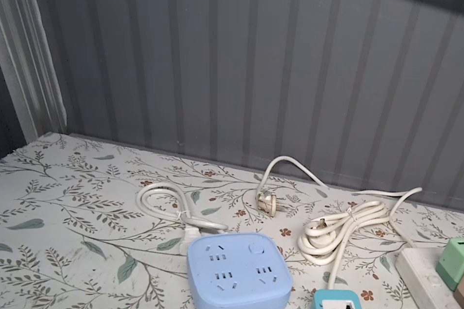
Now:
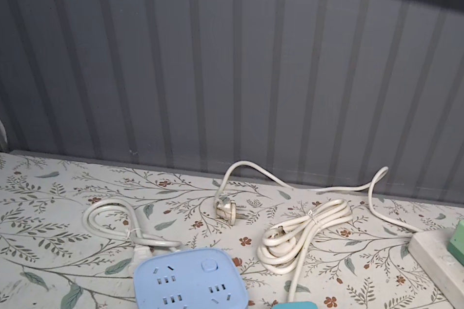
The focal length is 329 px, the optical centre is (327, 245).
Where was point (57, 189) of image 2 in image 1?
[112, 170]
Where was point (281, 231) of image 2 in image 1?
[323, 224]
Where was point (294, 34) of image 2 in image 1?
[344, 40]
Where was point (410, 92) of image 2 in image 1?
[450, 103]
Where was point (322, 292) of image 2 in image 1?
[359, 286]
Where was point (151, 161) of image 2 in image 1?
[196, 152]
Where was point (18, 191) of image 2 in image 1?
[78, 169]
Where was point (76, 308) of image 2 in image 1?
[131, 278]
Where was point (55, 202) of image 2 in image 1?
[111, 182]
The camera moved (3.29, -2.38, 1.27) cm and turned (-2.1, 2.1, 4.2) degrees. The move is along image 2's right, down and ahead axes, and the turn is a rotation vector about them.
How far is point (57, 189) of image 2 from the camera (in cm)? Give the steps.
In image 1: (112, 170)
Lens distortion: small
Corrected for the turn = (112, 170) rotated by (2.1, -2.1, -4.2) degrees = (87, 172)
Disparity in x = 87 - 57 = 30 px
Pixels from centre = 87 - 327 = -240 px
Depth = (focal length * move right - pixels from centre * move ahead) / disparity = (329 * 3.29 - (-240) * 1.27) / 30 = (1082.41 - (-304.8)) / 30 = 1387.21 / 30 = 46.2 cm
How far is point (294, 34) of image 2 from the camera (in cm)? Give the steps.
In image 1: (344, 40)
Lens distortion: small, but non-square pixels can throw off triangulation
Depth by eye ~ 46.9 cm
